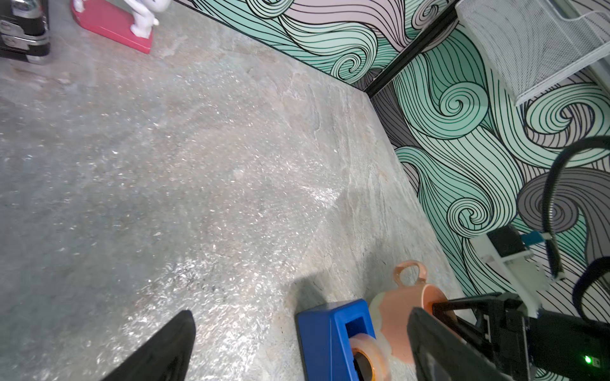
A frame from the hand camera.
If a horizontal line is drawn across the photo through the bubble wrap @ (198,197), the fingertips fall below it.
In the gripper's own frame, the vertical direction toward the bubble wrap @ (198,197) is down.
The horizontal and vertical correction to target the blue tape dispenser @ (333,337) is 1.3 in to the right and 5.0 in down.
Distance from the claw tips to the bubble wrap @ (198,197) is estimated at 7.8 in.
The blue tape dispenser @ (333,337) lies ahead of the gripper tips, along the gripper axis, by 2.7 in.
